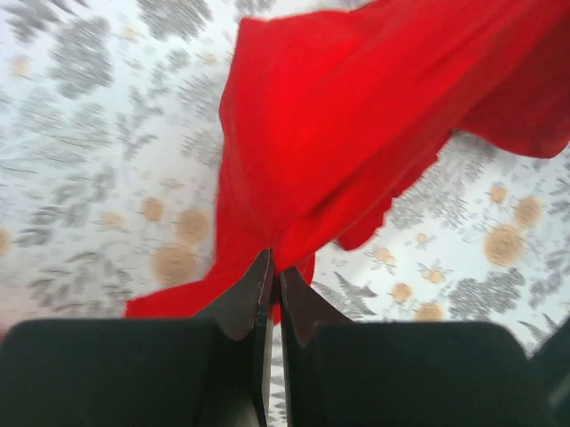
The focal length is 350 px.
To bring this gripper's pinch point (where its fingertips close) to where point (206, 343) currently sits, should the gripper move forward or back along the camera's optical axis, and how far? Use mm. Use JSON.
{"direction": "back", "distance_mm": 117}

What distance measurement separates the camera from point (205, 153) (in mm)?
317

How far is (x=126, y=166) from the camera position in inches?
12.28

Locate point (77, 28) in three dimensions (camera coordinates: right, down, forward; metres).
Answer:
(-0.175, -0.163, 0.300)

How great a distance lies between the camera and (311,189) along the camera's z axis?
0.161m

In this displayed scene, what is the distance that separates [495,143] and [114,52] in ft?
1.182

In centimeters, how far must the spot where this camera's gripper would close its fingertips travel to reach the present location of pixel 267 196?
3.1

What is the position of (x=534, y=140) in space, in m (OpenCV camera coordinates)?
(0.238, -0.071, 0.319)

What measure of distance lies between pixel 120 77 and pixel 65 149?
8.0 centimetres

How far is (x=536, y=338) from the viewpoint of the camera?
14.28 inches

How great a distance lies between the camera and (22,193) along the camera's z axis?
306 millimetres

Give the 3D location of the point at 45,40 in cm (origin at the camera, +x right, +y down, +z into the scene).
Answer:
(-20.1, -15.2, 29.8)

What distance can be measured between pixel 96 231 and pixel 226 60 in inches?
7.63

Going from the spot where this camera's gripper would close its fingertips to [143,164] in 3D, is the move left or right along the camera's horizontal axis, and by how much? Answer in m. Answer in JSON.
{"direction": "left", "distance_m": 0.119}

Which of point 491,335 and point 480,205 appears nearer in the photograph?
point 491,335

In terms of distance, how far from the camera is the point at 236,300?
3.55 inches

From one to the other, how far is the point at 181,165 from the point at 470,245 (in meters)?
0.293

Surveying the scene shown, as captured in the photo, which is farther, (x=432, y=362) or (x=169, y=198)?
(x=169, y=198)

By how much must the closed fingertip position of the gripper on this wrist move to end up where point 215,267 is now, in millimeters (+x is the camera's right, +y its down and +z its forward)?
(-52, 25, 150)

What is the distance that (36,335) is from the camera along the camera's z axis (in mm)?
32

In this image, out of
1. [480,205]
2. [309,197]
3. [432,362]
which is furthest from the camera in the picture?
[480,205]

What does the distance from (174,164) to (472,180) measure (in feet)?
0.945

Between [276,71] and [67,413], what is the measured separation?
159mm

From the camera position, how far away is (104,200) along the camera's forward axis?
312mm

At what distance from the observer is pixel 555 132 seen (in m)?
0.308

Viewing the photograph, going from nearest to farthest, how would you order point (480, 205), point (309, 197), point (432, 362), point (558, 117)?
1. point (432, 362)
2. point (309, 197)
3. point (558, 117)
4. point (480, 205)

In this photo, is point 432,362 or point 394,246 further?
point 394,246
